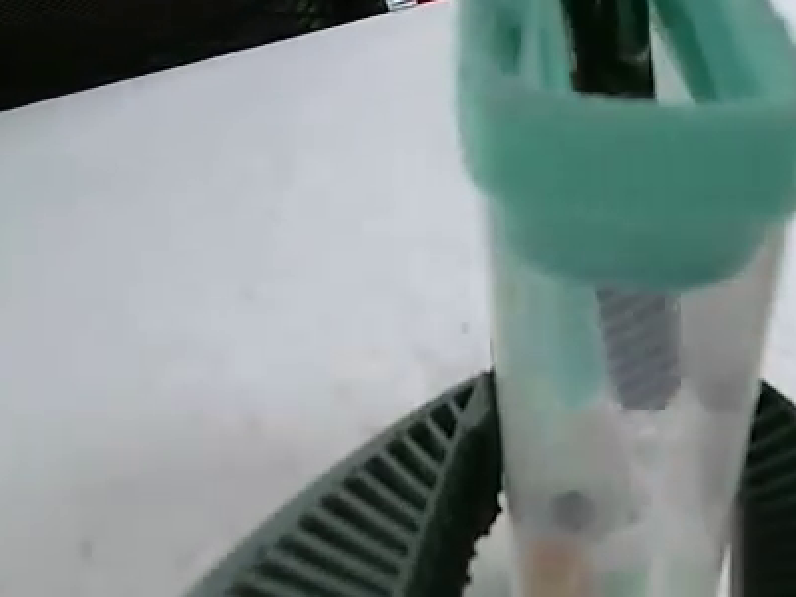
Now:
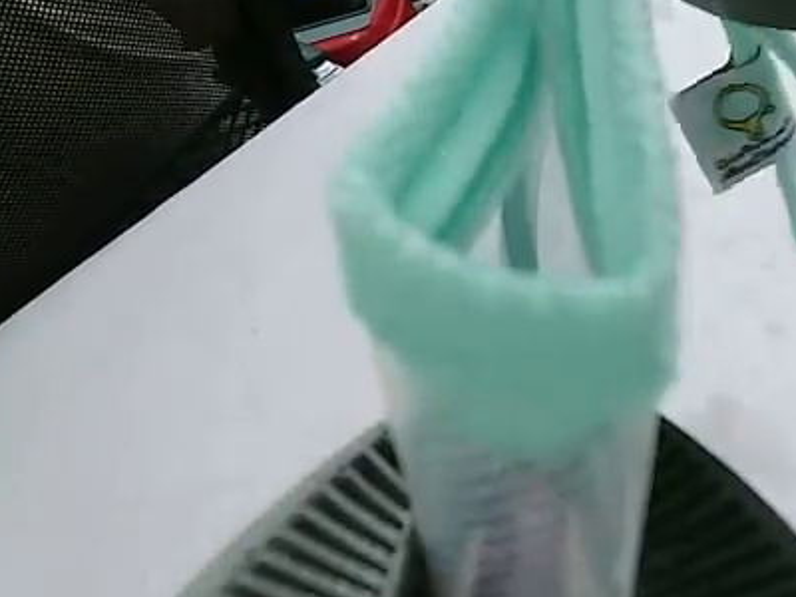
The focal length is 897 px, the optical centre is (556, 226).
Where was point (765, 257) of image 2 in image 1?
[772, 332]
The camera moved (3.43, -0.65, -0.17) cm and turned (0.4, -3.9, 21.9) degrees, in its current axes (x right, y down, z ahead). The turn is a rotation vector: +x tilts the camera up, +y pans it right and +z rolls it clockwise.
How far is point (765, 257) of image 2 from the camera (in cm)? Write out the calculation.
Same point in image 1: (772, 332)
Lens distortion: small
Without the rotation = (772, 332) rotated by (-0.4, 3.9, -21.9) degrees = (862, 239)
Shift in x = 862 − 765 = 97 px
Pixels from centre = 862 − 556 = 306 px
Depth = (focal length × move right − pixels from centre × move ahead) / shift = (897 × 3.43 − 306 × (-0.17)) / 97 = (3076.71 − (-52.02)) / 97 = 3128.73 / 97 = 32.3 cm
